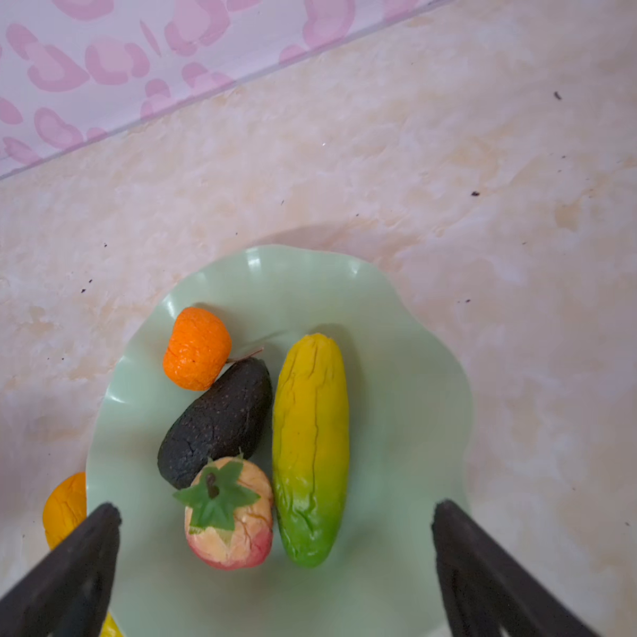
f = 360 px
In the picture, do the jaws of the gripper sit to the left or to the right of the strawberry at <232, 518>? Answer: right
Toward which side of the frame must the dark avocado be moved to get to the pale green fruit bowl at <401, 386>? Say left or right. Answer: right
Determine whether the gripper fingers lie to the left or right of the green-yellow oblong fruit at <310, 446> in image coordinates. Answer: left
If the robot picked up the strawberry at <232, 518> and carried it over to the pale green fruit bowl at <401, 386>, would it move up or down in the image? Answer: up
